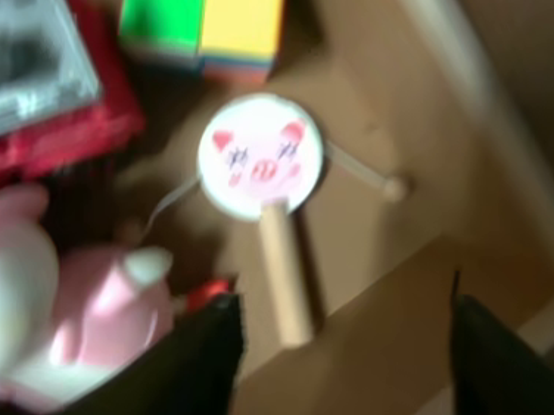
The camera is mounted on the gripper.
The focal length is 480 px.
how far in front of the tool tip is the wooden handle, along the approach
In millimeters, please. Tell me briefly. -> 100 mm ahead.
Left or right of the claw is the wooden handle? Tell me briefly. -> Left for the wooden handle.
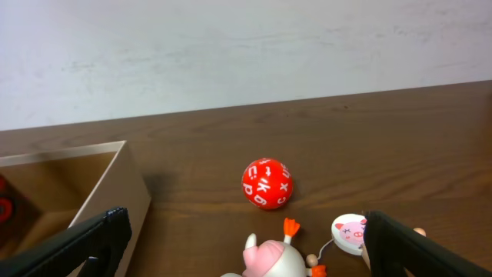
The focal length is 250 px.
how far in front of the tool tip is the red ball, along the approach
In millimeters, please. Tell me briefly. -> 167 mm ahead.
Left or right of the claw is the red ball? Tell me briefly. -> Right for the red ball.
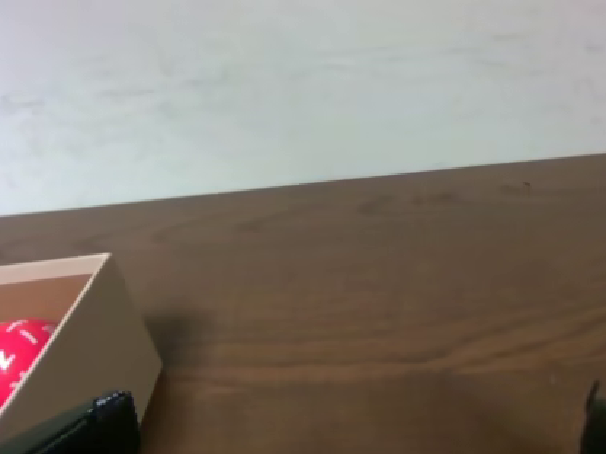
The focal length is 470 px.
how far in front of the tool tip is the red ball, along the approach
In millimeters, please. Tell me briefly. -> 156 mm ahead.
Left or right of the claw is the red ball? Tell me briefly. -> Left for the red ball.
